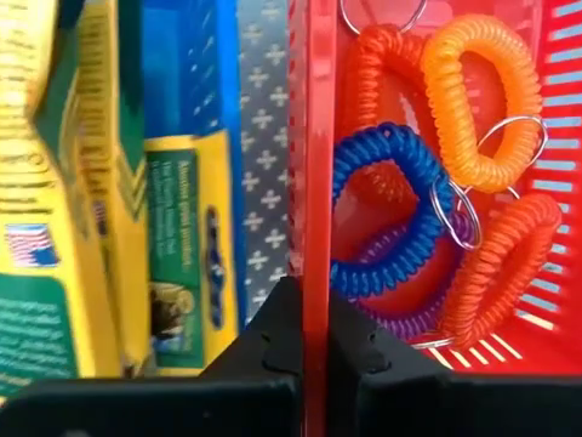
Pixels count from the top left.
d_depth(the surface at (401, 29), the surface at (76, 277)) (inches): 4
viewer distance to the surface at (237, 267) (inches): 4
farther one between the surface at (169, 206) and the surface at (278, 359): surface at (169, 206)
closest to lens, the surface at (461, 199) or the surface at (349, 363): surface at (349, 363)
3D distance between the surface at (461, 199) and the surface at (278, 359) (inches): 6
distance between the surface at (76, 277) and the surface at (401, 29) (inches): 6
